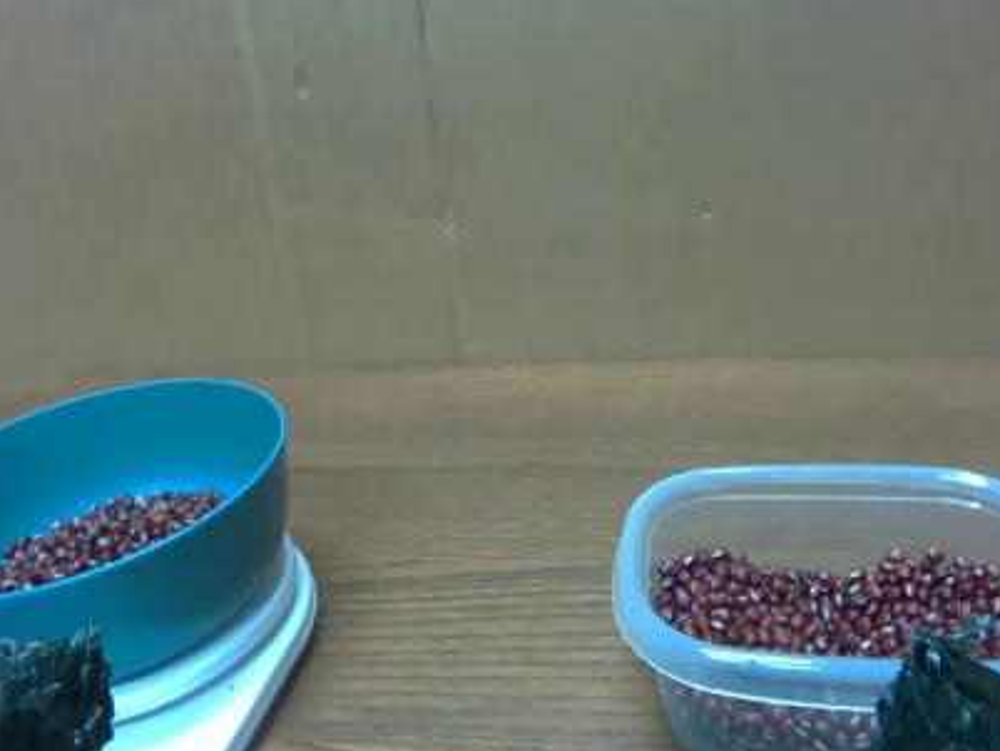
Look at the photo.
Query: I need to point straight at the scale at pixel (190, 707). How much left/right, how much up/down?
Result: left: 12.4 centimetres; down: 17.4 centimetres
Query: Fingertips: closer than 70 centimetres to the blue bowl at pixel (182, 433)?
Result: yes
Query: What's the range from the camera to the scale?
Result: 31.4 centimetres
